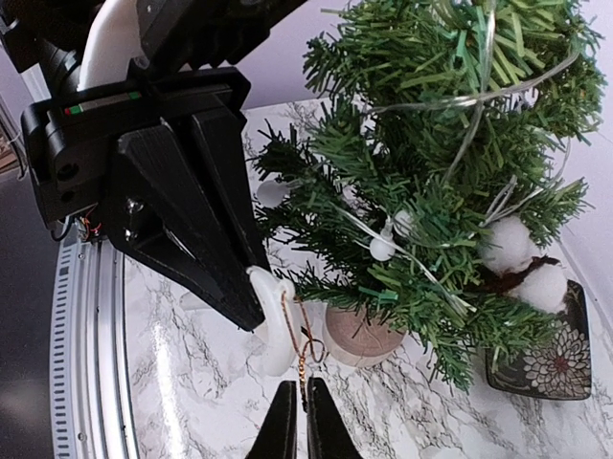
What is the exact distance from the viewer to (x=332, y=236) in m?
0.232

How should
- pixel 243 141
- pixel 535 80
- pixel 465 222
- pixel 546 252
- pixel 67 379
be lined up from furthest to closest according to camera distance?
pixel 243 141, pixel 546 252, pixel 67 379, pixel 465 222, pixel 535 80

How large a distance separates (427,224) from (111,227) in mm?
132

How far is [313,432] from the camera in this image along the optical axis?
6.6 cm

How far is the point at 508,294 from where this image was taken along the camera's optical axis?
6.93 inches

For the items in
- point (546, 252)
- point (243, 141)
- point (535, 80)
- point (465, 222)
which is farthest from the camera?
point (243, 141)

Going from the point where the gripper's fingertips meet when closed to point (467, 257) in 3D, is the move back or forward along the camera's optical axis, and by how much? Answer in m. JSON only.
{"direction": "forward", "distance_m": 0.026}

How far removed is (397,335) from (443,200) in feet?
0.850

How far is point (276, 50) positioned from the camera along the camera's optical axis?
62.5cm

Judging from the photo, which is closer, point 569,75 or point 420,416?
point 569,75

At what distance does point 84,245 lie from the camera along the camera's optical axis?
0.461 meters

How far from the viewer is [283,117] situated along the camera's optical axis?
0.655 metres

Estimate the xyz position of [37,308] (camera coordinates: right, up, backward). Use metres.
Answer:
(-0.400, -0.125, -0.388)

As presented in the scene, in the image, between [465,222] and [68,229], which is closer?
[465,222]

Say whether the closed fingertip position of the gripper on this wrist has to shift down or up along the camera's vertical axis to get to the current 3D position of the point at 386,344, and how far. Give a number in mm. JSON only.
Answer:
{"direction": "down", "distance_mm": 74}

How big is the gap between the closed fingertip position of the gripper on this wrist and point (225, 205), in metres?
0.068

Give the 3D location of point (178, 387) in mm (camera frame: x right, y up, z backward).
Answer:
(-141, -189, -341)

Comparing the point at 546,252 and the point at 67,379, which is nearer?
the point at 67,379

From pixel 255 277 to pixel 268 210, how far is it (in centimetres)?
13.1

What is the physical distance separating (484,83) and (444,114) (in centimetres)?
1.7

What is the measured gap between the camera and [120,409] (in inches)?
12.52

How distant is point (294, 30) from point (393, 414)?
687 millimetres

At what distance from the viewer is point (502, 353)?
0.482ft

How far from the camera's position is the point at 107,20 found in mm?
75

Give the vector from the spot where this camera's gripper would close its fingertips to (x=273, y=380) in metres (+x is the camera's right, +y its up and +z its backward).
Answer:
(-0.030, -0.124, -0.258)

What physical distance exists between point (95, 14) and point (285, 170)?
0.143 m

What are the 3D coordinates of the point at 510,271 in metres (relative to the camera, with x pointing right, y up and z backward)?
(0.131, -0.027, -0.174)
